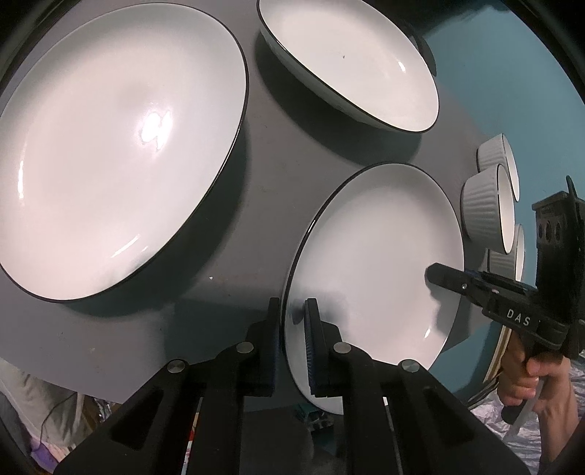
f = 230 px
- closest to lens, the point at 287,315 or the point at 272,181: The point at 287,315
- closest to lens, the point at 211,158 or the point at 480,260: The point at 211,158
- closest to lens, the point at 337,224 or the point at 116,278: The point at 116,278
- depth to the point at 183,167: 9 cm
